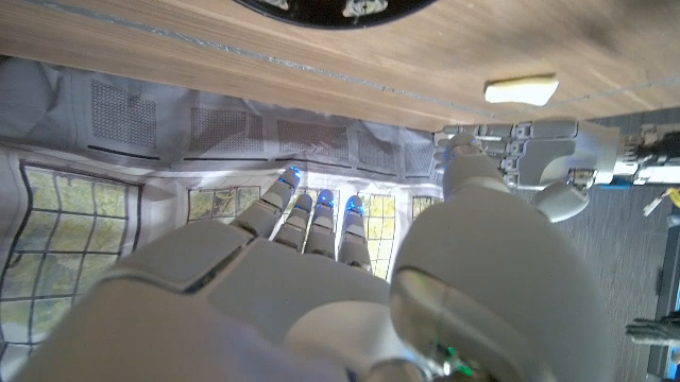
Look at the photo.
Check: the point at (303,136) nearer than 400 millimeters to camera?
no
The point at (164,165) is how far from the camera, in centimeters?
Estimated at 55.1 centimeters.
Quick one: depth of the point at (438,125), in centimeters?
It's about 81.7 centimeters away.
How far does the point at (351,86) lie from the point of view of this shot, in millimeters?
500 millimeters from the camera.
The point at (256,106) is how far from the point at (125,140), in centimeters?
My estimate is 29.6 centimeters.
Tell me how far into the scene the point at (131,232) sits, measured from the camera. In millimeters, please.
It's roughly 516 millimeters from the lens.
